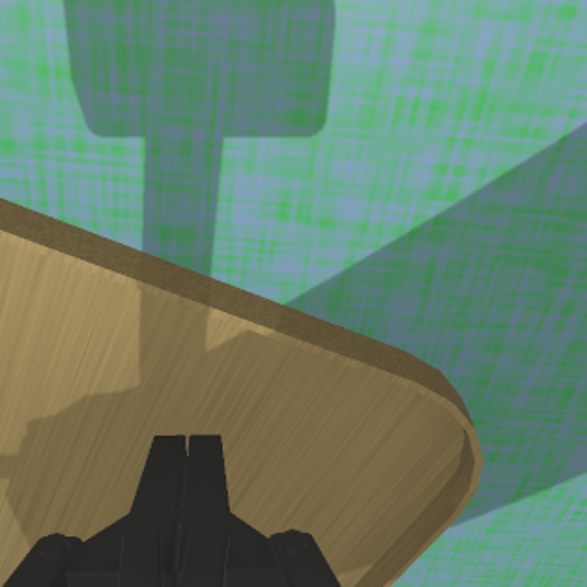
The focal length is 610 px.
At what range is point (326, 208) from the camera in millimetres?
131

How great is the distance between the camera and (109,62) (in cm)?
11.2

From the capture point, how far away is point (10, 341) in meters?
0.14

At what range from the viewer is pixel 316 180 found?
0.13 metres

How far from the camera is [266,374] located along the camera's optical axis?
0.15 metres

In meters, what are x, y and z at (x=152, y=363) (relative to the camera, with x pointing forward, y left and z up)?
(0.146, 0.034, -0.017)

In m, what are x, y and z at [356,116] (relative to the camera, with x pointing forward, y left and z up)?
(0.121, -0.012, 0.034)

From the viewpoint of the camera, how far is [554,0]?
4.43 inches

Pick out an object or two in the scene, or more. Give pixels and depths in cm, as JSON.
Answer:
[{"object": "tray", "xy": [17, 417], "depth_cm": 15.2}]

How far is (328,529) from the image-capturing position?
0.601 feet

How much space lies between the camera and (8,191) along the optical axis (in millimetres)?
123
